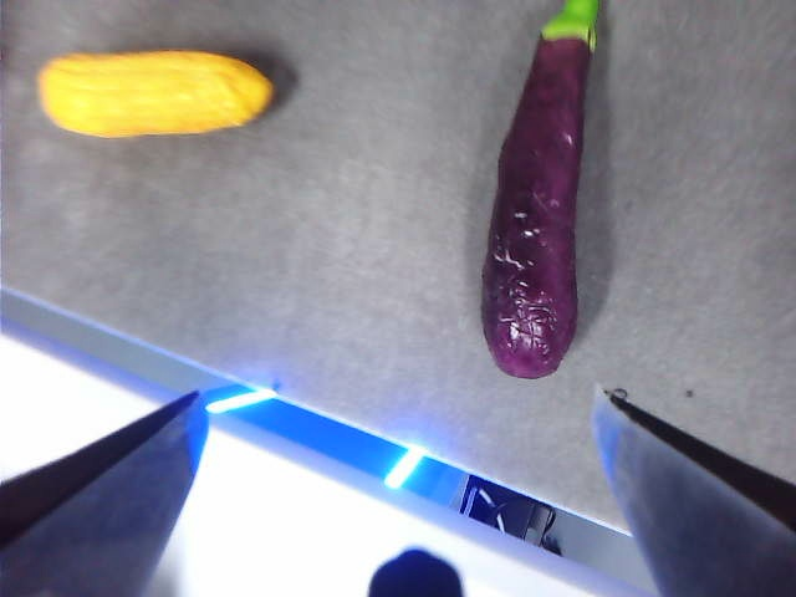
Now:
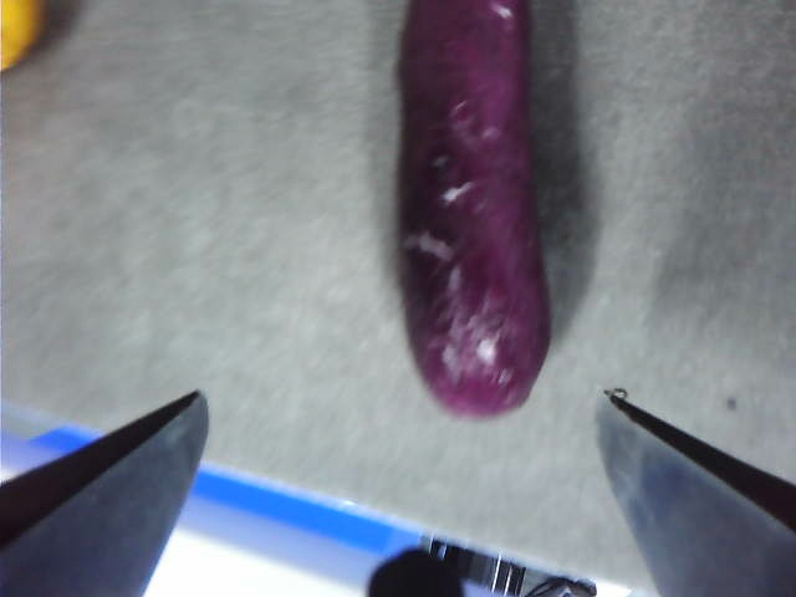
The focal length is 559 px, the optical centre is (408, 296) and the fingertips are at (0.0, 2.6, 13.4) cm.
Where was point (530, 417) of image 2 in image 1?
[554, 391]
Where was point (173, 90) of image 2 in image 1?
[344, 152]
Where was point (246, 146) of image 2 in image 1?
[387, 193]
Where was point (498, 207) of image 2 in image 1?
[553, 245]
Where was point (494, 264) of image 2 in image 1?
[547, 276]
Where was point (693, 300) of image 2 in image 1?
[669, 322]
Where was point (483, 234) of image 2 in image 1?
[543, 259]
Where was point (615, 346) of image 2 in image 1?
[616, 348]
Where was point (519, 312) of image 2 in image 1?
[559, 307]
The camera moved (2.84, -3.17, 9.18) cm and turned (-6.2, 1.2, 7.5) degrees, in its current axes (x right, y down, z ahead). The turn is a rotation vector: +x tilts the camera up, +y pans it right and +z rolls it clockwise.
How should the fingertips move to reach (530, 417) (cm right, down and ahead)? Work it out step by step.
Same point in image 1: (554, 391)
Lens distortion: small
Without the rotation = (554, 391) rotated by (6.2, -1.2, -7.5) degrees = (547, 311)
Disparity in y = 311 - 417 = -106 px
Pixels from centre = 311 - 296 = 15 px
Depth = (focal length * move down - pixels from centre * move ahead) / disparity = (559 * (-3.17) - 15 * 9.18) / (-106) = (-1772.03 - 137.7) / (-106) = -1909.73 / (-106) = 18.0 cm
Right of the camera = (x - centre x) * depth / focal length = (530 - 408) * 18.0 / 559 = 3.9 cm
Down from the camera = (y - centre y) * depth / focal length = (417 - 296) * 18.0 / 559 = 3.9 cm
Offset = (right, down, depth) - fingertips = (3.9, 3.9, 18.0) - (0.0, 2.6, 13.4) = (3.9, 1.3, 4.6) cm
If I closed now, would that point be between the fingertips? no
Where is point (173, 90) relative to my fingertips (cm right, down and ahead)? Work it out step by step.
Same point in image 1: (344, 152)
Lens distortion: small
Without the rotation = (344, 152) rotated by (6.2, -1.2, -7.5) degrees = (307, 96)
Disparity in x = 307 - 173 = 134 px
Pixels from centre = 307 - 408 = -101 px
Depth = (focal length * move right - pixels from centre * move ahead) / disparity = (559 * 2.84 - (-101) * 9.18) / 134 = (1587.56 - (-927.18)) / 134 = 2514.74 / 134 = 18.8 cm
Right of the camera = (x - centre x) * depth / focal length = (173 - 408) * 18.8 / 559 = -7.9 cm
Down from the camera = (y - centre y) * depth / focal length = (90 - 296) * 18.8 / 559 = -6.9 cm
Offset = (right, down, depth) - fingertips = (-7.9, -6.9, 18.8) - (0.0, 2.6, 13.4) = (-7.9, -9.5, 5.4) cm
If I closed now, would that point be between the fingertips? no
